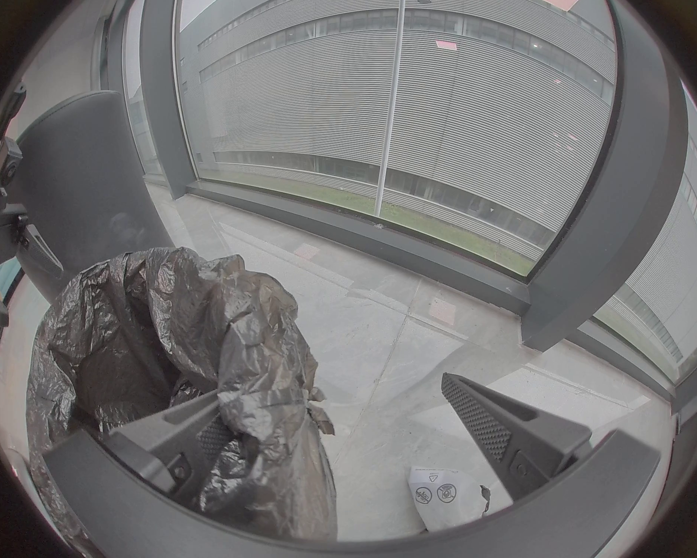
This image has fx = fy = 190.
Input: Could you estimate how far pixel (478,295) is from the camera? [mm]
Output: 388
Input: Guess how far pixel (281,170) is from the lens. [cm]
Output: 54.7
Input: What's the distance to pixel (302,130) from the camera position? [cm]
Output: 43.3
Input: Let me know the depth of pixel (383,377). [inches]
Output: 11.1
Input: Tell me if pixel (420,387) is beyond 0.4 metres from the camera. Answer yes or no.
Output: No
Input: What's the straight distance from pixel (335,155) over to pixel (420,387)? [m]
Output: 0.535
